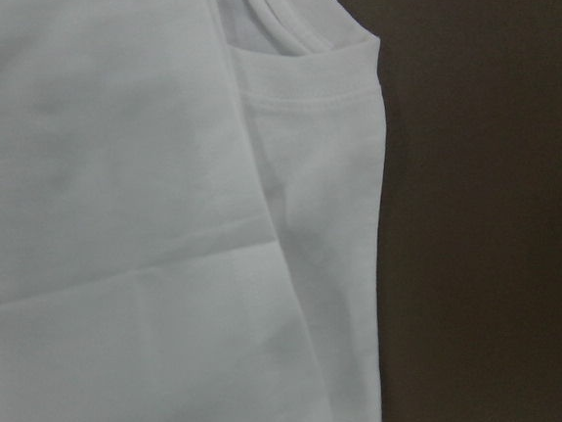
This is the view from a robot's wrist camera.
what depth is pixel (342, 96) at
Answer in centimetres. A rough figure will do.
Estimated at 21 centimetres.
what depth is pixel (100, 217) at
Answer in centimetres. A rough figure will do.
Estimated at 20 centimetres.
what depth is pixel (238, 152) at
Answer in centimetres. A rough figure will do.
Estimated at 20 centimetres.
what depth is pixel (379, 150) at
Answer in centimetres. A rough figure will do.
Estimated at 21 centimetres.
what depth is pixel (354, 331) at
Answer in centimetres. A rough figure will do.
Estimated at 20 centimetres.
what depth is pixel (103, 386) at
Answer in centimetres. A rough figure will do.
Estimated at 19 centimetres.
